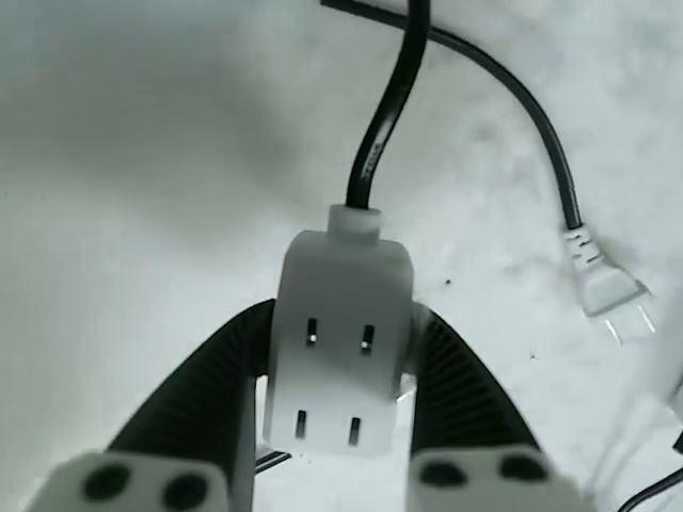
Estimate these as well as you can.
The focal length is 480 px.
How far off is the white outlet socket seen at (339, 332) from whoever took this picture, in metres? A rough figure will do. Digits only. 0.11
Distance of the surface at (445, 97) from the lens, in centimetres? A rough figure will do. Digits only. 17
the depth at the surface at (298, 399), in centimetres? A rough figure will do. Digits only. 11
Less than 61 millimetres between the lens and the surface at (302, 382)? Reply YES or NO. NO.
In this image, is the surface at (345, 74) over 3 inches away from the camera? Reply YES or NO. YES.
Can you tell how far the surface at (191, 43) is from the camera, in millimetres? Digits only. 139
